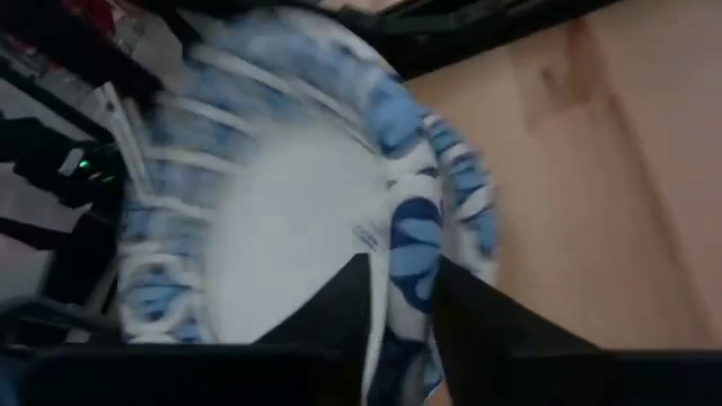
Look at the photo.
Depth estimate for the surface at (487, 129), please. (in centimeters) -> About 22.0 cm.
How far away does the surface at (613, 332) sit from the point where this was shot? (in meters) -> The depth is 0.143 m.
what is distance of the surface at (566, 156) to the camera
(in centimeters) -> 18.6 cm.
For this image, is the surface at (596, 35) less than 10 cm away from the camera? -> no
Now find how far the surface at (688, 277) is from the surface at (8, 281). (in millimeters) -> About 987 mm.
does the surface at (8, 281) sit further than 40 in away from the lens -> no
